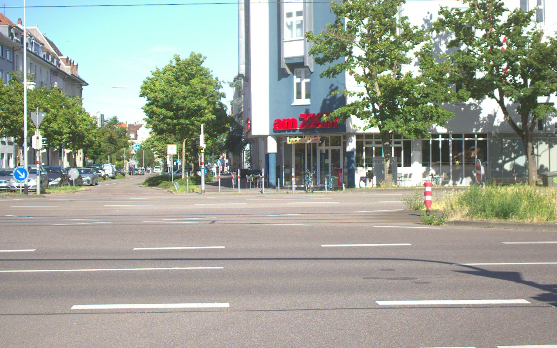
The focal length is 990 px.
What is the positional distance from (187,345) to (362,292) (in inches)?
129

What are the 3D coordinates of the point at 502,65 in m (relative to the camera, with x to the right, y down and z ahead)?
(10.89, -5.01, 47.93)

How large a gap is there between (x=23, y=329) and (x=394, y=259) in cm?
663

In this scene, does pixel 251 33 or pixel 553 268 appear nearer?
pixel 553 268

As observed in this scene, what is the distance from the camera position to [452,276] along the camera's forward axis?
12.0 metres

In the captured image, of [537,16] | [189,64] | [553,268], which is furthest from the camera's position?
[189,64]

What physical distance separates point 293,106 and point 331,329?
154 feet

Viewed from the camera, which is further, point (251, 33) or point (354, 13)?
point (251, 33)

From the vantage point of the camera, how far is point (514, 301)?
10197 mm

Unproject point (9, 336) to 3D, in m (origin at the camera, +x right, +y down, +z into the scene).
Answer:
(-2.25, 1.39, 8.37)

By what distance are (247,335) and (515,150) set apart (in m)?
49.0

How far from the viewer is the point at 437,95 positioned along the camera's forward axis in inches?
1748

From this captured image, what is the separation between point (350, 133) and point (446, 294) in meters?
45.2

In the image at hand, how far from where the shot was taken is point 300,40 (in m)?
54.4

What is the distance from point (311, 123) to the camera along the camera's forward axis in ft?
178

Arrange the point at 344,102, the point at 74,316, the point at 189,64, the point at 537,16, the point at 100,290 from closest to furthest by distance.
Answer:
the point at 74,316 < the point at 100,290 < the point at 537,16 < the point at 344,102 < the point at 189,64

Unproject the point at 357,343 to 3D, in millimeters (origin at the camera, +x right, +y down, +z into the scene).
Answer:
(650, 1384, 8001)

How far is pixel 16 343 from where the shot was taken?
317 inches

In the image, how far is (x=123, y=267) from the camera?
43.6 ft

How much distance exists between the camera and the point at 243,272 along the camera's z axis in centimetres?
1269

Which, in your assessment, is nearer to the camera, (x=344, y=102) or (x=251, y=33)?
(x=344, y=102)

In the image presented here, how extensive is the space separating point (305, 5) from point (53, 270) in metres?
42.5

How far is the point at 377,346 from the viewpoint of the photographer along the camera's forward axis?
793 cm
